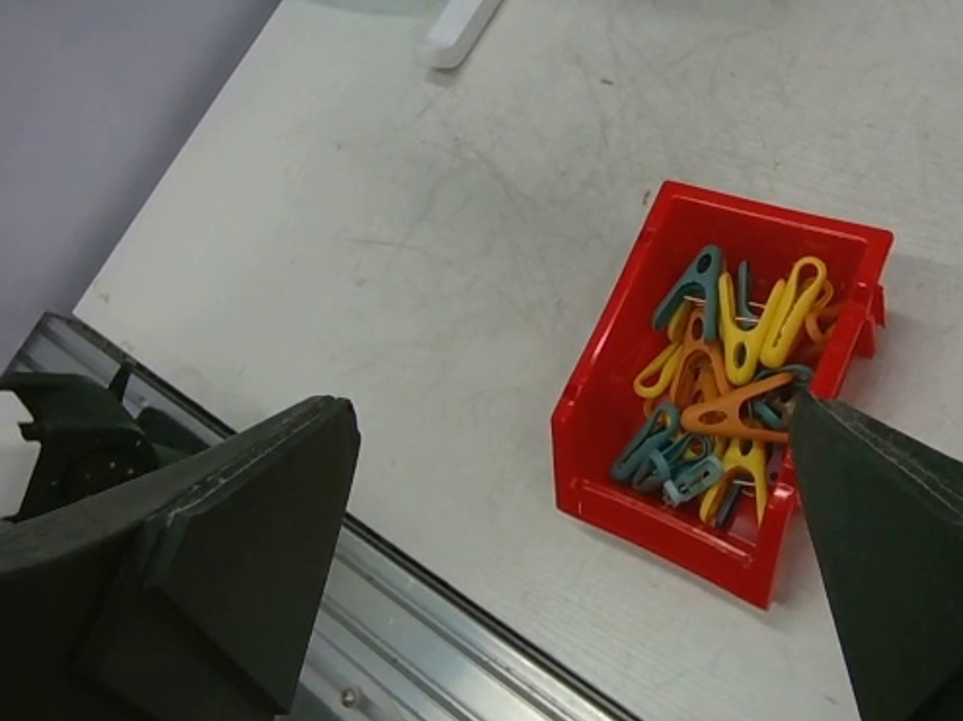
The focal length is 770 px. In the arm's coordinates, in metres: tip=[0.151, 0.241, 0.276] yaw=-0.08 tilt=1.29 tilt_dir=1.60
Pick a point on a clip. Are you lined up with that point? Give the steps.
Clip: at (700, 279)
Where the gripper would land, going straight down: (750, 531)
Gap right in the picture ≈ -0.018 m
Gap up in the picture ≈ 0.132 m
Picture right, in the arm's axes = (cos(yaw), sin(yaw)) = (cos(-0.08), sin(-0.08)) = (0.997, -0.080)
Picture up, in the arm's axes = (-sin(yaw), cos(yaw)) = (0.080, 0.997)
Move = gap right × picture right + gap up × picture up = -0.018 × (0.997, -0.080) + 0.132 × (0.080, 0.997) = (-0.007, 0.133) m
Target = tip + move = (0.151, 0.241) + (-0.007, 0.133) = (0.144, 0.374) m
Length of the move = √((-0.007)² + 0.133²) = 0.133 m
Lined up (within 0.02 m)? 0.133 ≥ 0.02, so no
